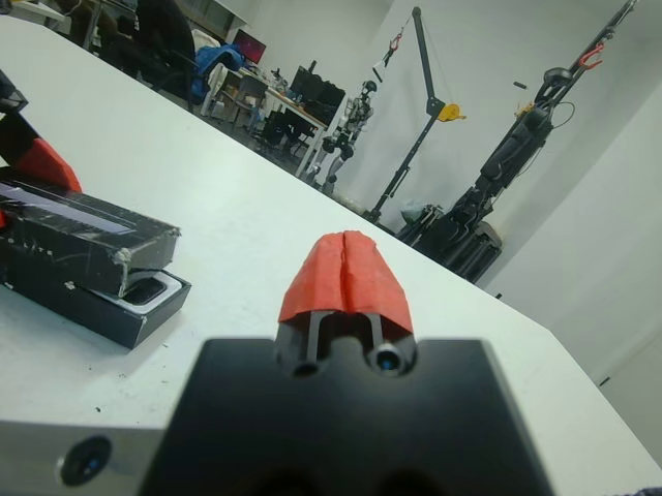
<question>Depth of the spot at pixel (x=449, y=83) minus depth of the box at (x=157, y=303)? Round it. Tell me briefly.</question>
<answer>Around 2.6 metres deeper.</answer>
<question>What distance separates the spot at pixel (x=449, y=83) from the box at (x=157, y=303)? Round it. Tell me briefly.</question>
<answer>Roughly 3.3 metres.</answer>
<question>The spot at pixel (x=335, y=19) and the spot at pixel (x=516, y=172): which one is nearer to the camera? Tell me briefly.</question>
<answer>The spot at pixel (x=516, y=172) is in front.</answer>
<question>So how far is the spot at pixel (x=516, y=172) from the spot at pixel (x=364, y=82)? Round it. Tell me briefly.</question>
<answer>approx 1.8 metres</answer>
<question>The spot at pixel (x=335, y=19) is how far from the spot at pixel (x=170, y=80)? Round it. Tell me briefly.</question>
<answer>I'd say 2.0 metres.</answer>
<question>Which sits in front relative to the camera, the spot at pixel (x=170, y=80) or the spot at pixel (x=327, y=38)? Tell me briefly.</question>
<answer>It's the spot at pixel (x=170, y=80).</answer>
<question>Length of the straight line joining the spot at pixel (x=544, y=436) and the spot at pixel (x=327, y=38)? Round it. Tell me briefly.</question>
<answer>approx 4.1 metres</answer>
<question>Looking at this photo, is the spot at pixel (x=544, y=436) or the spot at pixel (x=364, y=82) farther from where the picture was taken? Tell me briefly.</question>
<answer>The spot at pixel (x=364, y=82) is the farther one.</answer>
